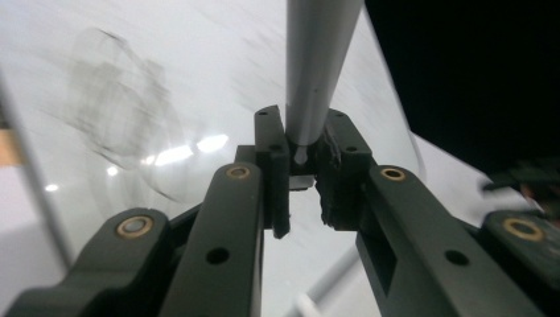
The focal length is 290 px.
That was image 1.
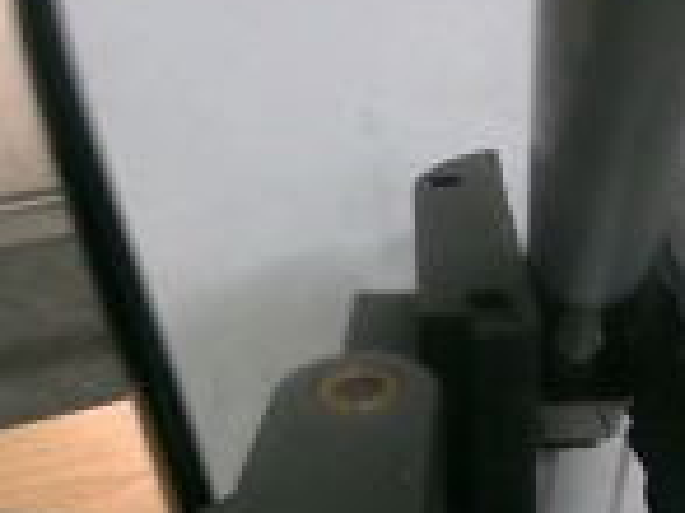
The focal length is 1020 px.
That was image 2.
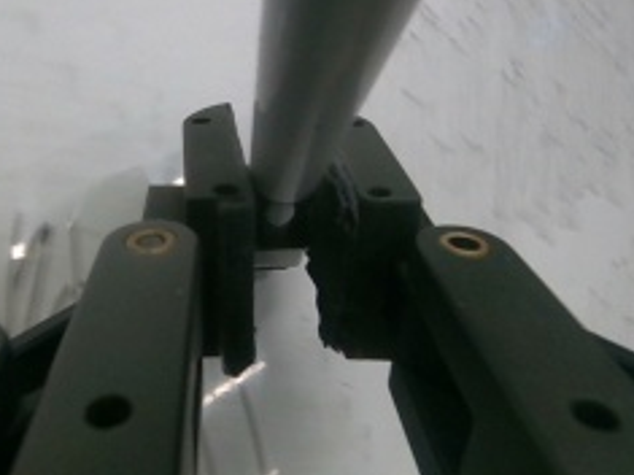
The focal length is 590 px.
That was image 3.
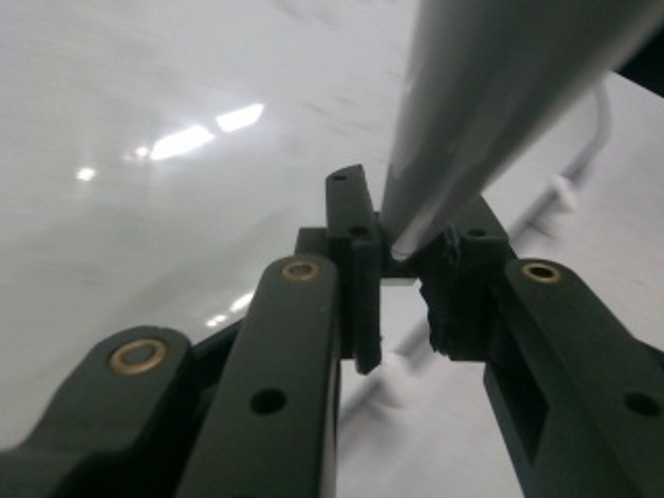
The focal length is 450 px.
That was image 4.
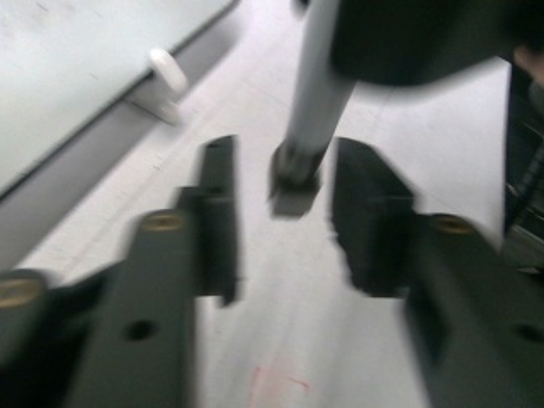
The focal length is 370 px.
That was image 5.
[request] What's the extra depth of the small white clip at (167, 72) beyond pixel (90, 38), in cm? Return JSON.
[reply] {"answer_cm": 2.4}
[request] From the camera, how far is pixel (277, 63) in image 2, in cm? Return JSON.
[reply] {"answer_cm": 12.3}
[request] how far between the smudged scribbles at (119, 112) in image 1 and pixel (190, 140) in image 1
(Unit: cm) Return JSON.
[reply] {"answer_cm": 4.3}
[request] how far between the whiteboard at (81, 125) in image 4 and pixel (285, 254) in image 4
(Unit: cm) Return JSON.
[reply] {"answer_cm": 6.7}
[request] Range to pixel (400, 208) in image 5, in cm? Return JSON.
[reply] {"answer_cm": 7.8}
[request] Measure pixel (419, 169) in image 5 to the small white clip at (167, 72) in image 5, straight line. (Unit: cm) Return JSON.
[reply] {"answer_cm": 17.7}
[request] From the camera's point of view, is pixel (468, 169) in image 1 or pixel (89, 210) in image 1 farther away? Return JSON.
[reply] {"answer": "pixel (468, 169) in image 1"}
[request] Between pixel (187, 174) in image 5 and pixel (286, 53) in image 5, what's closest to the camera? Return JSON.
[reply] {"answer": "pixel (187, 174) in image 5"}
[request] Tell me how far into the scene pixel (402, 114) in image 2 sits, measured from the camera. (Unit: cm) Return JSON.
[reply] {"answer_cm": 12.7}
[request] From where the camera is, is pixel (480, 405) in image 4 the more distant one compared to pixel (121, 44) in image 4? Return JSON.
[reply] {"answer": true}
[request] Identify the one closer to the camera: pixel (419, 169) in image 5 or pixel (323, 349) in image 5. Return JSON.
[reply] {"answer": "pixel (323, 349) in image 5"}
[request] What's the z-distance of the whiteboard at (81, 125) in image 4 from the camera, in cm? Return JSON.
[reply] {"answer_cm": 12.0}
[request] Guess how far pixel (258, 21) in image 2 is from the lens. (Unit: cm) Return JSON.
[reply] {"answer_cm": 12.4}
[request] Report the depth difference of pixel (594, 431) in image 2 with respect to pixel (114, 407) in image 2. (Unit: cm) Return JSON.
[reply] {"answer_cm": -27.7}
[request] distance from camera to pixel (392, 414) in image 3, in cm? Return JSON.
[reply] {"answer_cm": 13.6}
